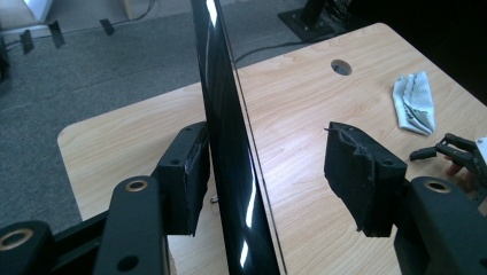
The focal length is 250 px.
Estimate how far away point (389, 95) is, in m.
0.530
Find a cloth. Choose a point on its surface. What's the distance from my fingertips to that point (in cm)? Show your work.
Where the fingertips would meet: pixel (265, 141), depth: about 11.2 cm
Cloth: pixel (411, 93), depth: about 49.9 cm
Forward = object depth - fingertip depth = 49.9 - 11.2 = 38.7 cm
Right of the fingertips: about 33.0 cm
Down from the fingertips: about -9.1 cm
Total distance = sqrt(forward^2 + right^2 + down^2) = sqrt(38.7^2 + 33.0^2 + (-9.1)^2) = 51.7 cm
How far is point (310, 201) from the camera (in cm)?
38.1
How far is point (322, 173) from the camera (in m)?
0.408
